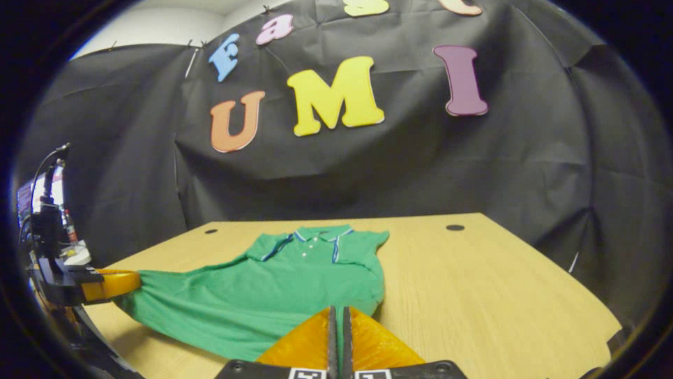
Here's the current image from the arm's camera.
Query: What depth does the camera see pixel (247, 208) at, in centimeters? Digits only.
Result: 95.0
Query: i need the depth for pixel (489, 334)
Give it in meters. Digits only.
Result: 0.170
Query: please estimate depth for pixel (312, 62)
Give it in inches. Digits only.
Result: 30.6
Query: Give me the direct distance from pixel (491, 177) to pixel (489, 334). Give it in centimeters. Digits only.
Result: 61.2
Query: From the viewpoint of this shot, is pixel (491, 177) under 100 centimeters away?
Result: yes
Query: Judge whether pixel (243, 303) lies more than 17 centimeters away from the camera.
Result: yes
